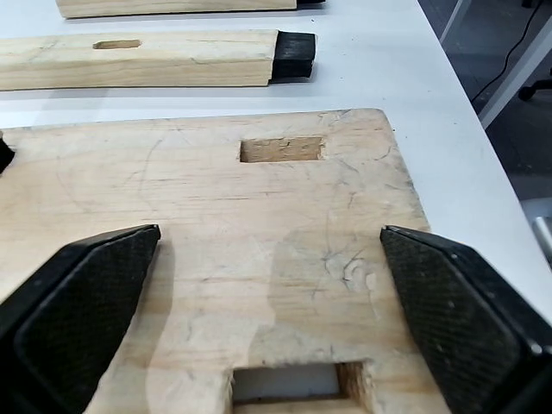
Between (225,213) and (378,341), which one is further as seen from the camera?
(225,213)

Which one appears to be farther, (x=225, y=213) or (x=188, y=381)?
(x=225, y=213)

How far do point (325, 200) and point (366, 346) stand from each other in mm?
54

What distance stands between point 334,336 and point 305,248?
0.03 m

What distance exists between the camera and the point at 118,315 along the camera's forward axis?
7.8 cm

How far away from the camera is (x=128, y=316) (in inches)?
3.24

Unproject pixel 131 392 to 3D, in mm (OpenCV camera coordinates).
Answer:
(-43, 52, 79)

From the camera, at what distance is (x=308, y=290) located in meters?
0.09

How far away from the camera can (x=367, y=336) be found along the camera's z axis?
8.2cm

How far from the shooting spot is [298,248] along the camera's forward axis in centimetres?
9.9

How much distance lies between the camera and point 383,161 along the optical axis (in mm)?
130

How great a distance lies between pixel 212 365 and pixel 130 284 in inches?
1.43

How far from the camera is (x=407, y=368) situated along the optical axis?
0.251 ft

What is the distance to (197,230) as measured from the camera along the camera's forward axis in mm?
104

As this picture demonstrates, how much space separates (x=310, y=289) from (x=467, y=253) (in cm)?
4.7

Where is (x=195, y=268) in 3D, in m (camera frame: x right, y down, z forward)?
(-0.030, 0.018, 0.097)

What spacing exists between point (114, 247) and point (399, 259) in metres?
0.08

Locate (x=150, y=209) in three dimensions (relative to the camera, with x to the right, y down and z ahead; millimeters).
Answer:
(-53, -5, 110)

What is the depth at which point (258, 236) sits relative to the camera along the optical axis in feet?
0.35

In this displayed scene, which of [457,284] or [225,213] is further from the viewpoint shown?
[225,213]

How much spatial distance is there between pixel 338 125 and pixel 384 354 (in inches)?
3.99
